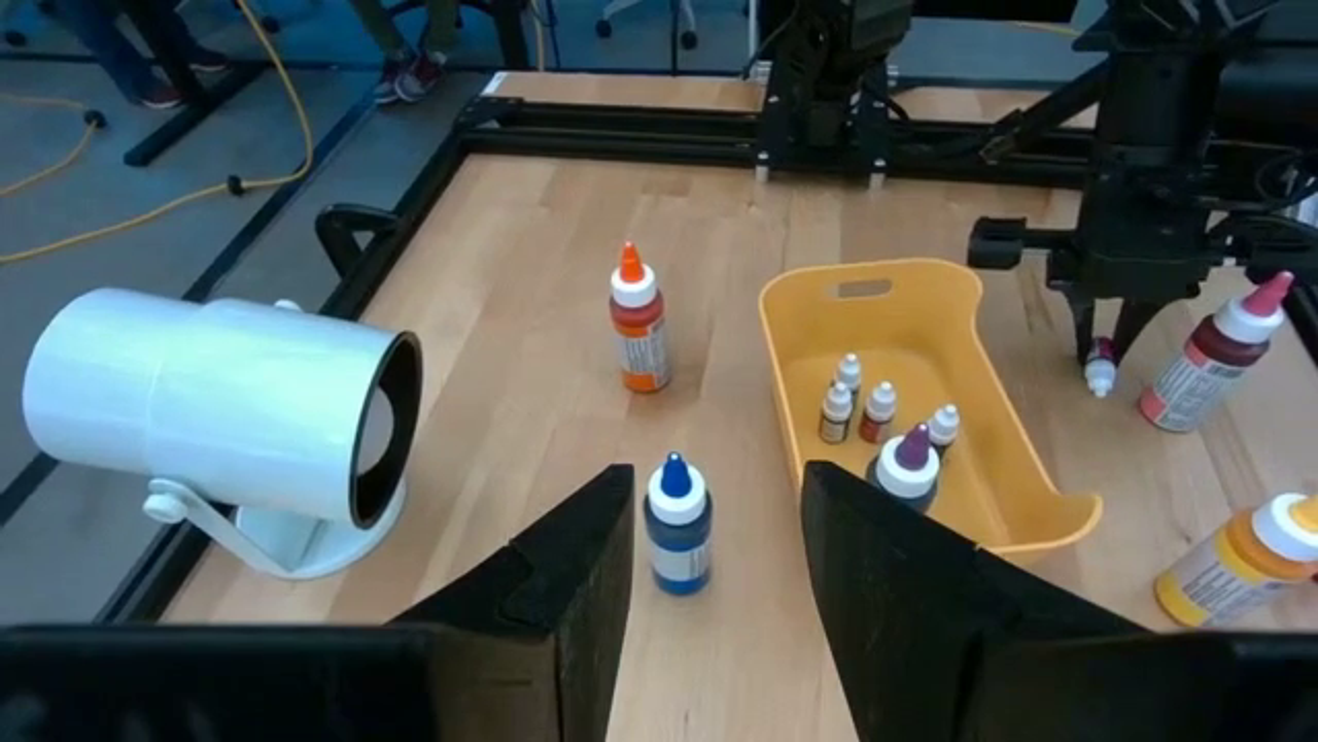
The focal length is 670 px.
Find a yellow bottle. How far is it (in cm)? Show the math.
Location: (1257, 557)
Opposite edges: (1225, 525), (1265, 600)
Size in the image = √((1265 − 1225)² + (600 − 525)²) = 85 px
Real size ≈ 3.9 cm
Depth = focal length × real size ÷ size in the image = 670 × 3.9 ÷ 85 = 30.7 cm
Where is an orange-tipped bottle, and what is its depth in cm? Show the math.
Location: (639, 299)
Opposite edges: (613, 319), (662, 314)
Size in the image = √((662 − 613)² + (319 − 314)²) = 49 px
Real size ≈ 3.2 cm
Depth = focal length × real size ÷ size in the image = 670 × 3.2 ÷ 49 = 43.8 cm
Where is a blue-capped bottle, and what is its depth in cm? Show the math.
Location: (680, 503)
Opposite edges: (647, 523), (711, 523)
Size in the image = 711 − 647 = 64 px
Real size ≈ 3.1 cm
Depth = focal length × real size ÷ size in the image = 670 × 3.1 ÷ 64 = 32.5 cm
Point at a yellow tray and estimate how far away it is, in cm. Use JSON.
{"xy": [886, 312], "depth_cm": 46.0}
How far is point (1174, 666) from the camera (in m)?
0.039
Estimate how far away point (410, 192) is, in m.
0.628
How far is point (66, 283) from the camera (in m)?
2.002
